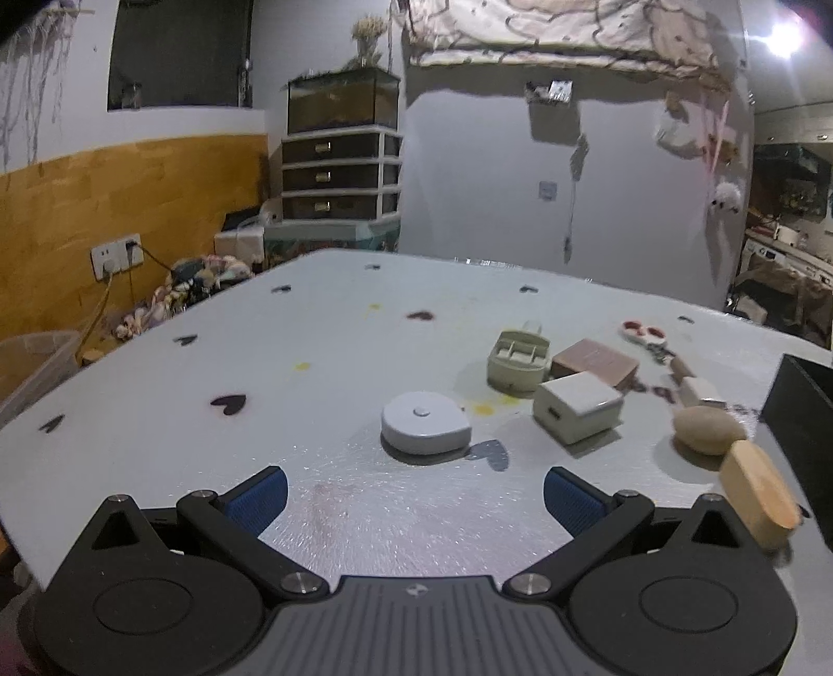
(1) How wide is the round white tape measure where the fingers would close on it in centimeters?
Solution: Looks like 6 cm.
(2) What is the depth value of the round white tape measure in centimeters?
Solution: Around 24 cm.
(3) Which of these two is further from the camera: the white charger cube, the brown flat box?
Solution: Looks like the brown flat box.
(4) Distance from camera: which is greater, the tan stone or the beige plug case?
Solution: My answer is the beige plug case.
